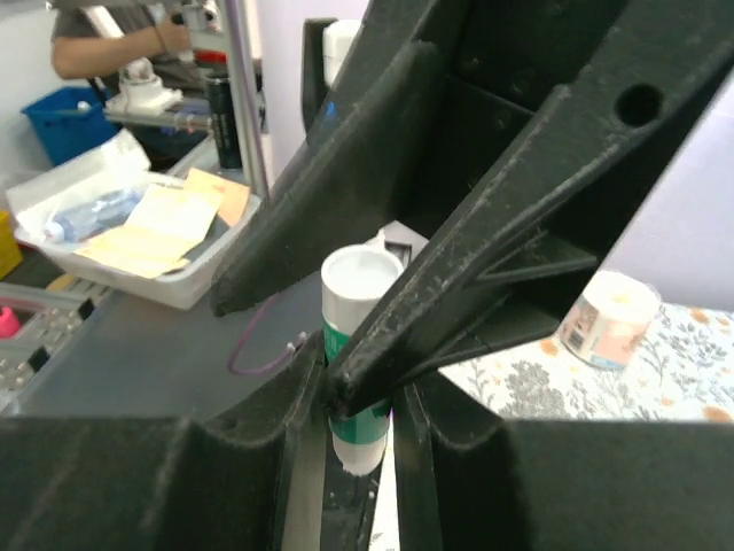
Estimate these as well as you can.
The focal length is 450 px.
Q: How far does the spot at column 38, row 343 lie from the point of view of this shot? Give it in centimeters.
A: About 67.0cm.
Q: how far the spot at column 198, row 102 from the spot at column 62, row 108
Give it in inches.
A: Best guess: 47.3in.
